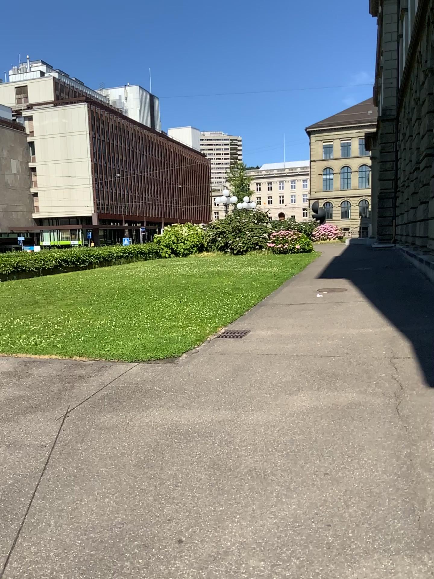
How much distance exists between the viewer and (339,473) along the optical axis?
2850 millimetres

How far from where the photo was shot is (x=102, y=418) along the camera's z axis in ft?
12.7

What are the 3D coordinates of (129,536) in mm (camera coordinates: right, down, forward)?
(-422, 1223, 2324)

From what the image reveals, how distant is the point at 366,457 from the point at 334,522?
75 centimetres

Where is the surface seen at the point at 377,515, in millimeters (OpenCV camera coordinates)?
(805, 1159, 2396)

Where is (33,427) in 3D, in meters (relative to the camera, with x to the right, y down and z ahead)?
(-1.38, 1.09, 3.63)

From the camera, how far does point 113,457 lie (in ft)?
10.5

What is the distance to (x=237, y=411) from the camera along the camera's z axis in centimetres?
392

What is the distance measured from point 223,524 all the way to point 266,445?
0.95 meters

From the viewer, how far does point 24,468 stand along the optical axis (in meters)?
3.10

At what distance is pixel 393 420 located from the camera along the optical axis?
3533mm

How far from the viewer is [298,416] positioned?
3.77 m

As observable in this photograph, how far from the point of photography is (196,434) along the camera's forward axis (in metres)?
3.47

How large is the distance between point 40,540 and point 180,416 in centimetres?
166

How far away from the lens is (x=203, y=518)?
244cm
